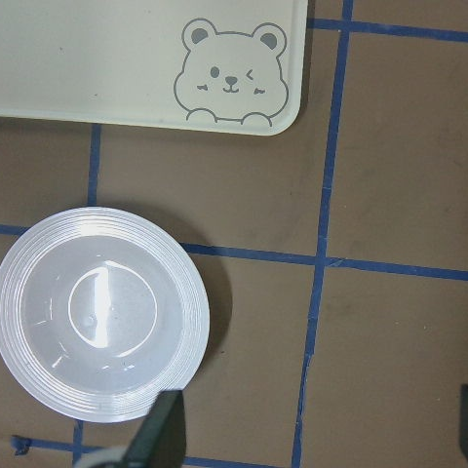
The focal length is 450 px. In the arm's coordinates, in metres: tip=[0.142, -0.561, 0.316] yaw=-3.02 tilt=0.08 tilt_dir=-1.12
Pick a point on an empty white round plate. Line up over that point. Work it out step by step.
Empty white round plate: at (99, 311)
Where the gripper would land: (305, 277)
Gap right in the image: about -0.221 m
Gap up in the image: about -0.033 m
Image right, in the arm's axes = (cos(yaw), sin(yaw)) = (cos(-3.02), sin(-3.02)) = (-0.993, -0.121)
Image up, in the arm's axes = (-sin(yaw), cos(yaw)) = (0.121, -0.993)
Move = gap right * image right + gap up * image up = -0.221 * (-0.993, -0.121) + (-0.033) * (0.121, -0.993) = (0.215, 0.060) m
Target = tip + move = (0.142, -0.561) + (0.215, 0.060) = (0.357, -0.501) m
Length of the move = sqrt(0.215^2 + 0.060^2) = 0.223 m
Lined up already (within 0.02 m)? 0.223 >= 0.02, so no
